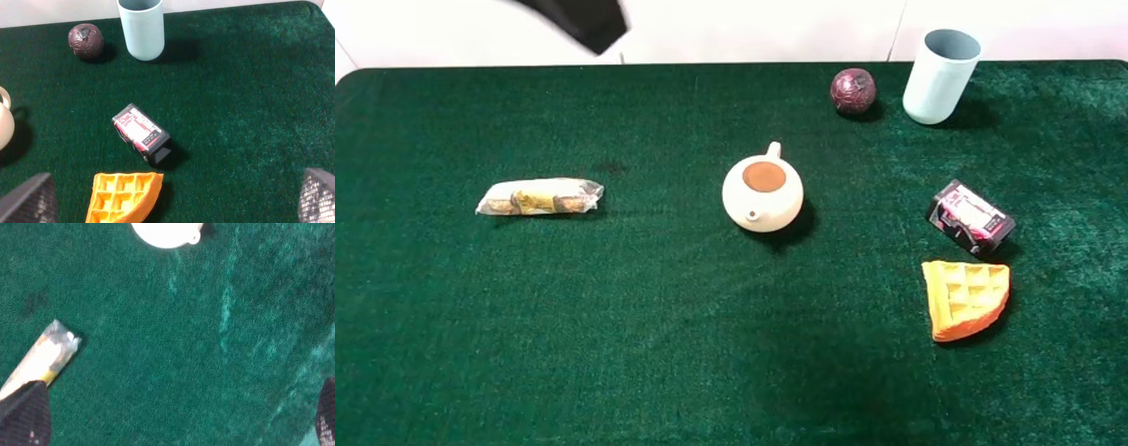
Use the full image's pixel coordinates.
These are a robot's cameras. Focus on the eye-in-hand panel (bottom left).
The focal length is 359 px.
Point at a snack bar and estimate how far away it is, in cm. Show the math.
Position in the image: (37, 360)
Endpoints: (21, 360), (51, 383)
Size in pixels = sqrt((51 - 21)^2 + (383 - 360)^2) = 38 px
True size ≈ 4.2 cm
Depth = focal length * true size / size in pixels = 359 * 4.2 / 38 = 39.7 cm
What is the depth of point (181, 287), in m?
0.412
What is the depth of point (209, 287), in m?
0.412
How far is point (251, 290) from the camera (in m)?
0.411
